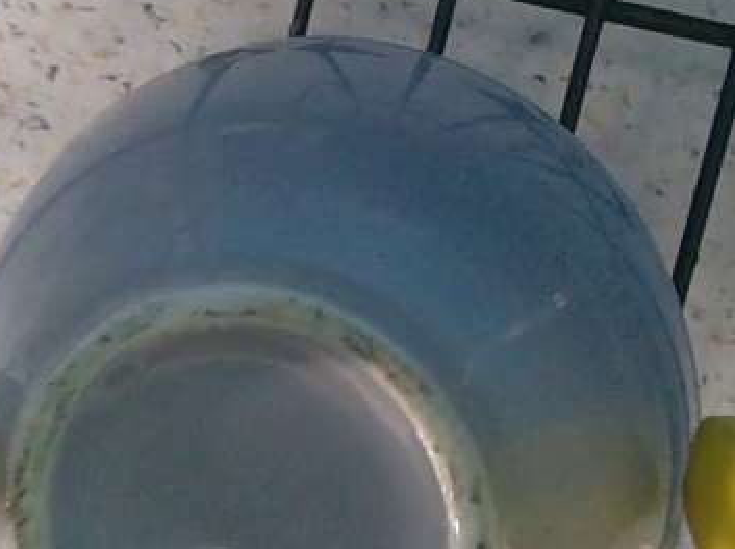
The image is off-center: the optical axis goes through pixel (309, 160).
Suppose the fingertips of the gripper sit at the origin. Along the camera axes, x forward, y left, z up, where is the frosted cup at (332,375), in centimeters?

(-1.6, -0.1, 1.4)

